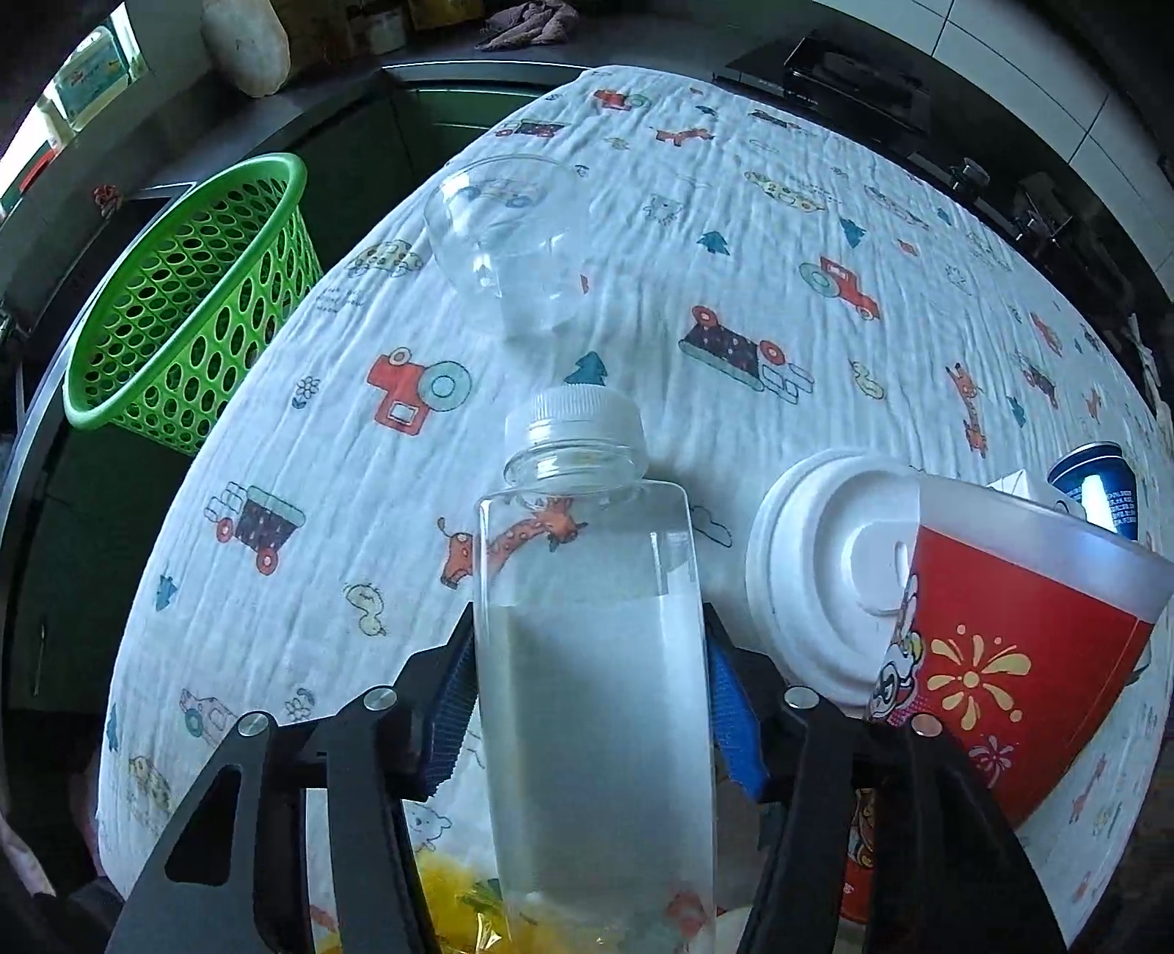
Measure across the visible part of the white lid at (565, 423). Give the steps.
Physical size ~ 3.7 cm
Endpoints: (507, 418), (643, 431)
Apparent size = sqrt((643 - 507)**2 + (431 - 418)**2) = 137 px
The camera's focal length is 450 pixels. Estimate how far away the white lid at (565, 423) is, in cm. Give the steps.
Depth = focal length * physical size / apparent size = 450 * 3.7 / 137 = 12.2 cm
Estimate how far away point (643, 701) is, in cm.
9.2
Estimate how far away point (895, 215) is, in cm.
20.8
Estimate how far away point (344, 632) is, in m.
0.131
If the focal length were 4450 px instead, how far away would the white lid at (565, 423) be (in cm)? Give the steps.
Depth = focal length * physical size / apparent size = 4450 * 3.7 / 137 = 120.2 cm
